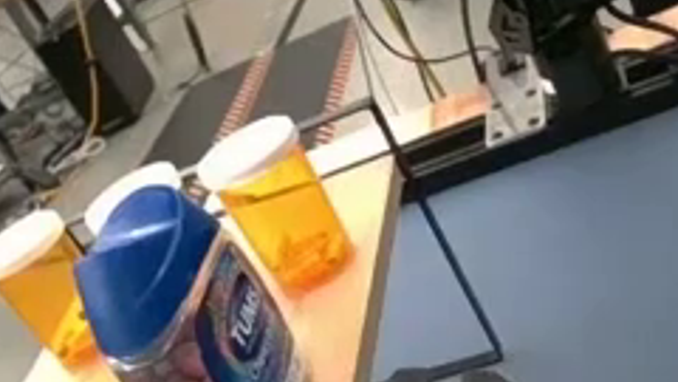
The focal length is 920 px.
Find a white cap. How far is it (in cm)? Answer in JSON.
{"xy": [252, 151], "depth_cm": 38.2}
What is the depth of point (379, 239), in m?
0.41
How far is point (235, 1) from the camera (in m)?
4.81
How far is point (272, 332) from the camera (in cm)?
32.3
